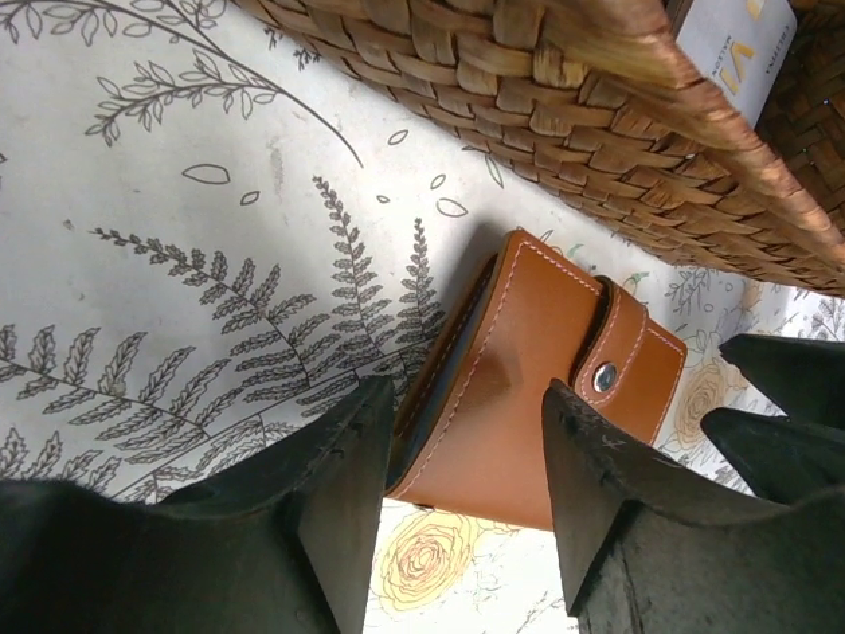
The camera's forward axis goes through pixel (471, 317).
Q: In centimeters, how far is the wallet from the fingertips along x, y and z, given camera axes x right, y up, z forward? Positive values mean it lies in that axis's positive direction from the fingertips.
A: [2.3, 1.7, 1.0]
